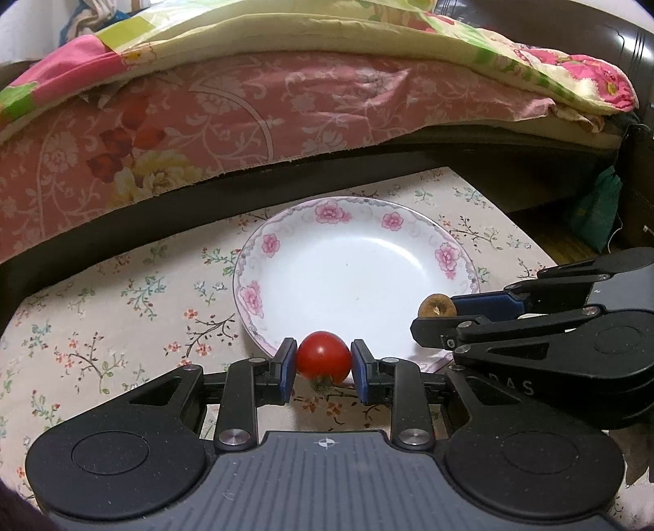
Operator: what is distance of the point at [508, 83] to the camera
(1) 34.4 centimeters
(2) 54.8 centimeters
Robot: (1)
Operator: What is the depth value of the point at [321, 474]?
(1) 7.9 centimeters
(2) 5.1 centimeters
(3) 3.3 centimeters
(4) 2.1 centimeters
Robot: (2)
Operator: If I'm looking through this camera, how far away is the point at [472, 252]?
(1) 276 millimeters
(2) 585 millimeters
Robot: (1)
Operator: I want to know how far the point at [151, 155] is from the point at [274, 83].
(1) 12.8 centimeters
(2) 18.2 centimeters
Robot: (1)
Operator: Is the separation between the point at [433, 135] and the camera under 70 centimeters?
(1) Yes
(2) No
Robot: (1)
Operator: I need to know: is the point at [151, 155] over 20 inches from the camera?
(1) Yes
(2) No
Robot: (2)
